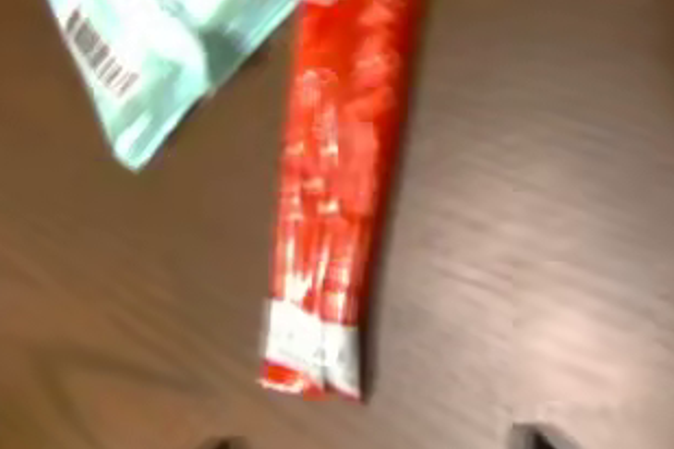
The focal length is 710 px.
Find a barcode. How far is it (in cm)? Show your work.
Pixel: (107, 70)
Opposite edges: (65, 21), (128, 90)
Span in pixels = √((128 - 65)² + (90 - 21)²) = 93 px
Actual span ≈ 2.4 cm
Distance from the camera = focal length × actual span / span in pixels = 710 × 2.4 / 93 = 18.3 cm
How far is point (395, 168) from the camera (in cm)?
17.9
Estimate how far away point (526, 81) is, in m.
0.155
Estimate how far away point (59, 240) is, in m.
0.265
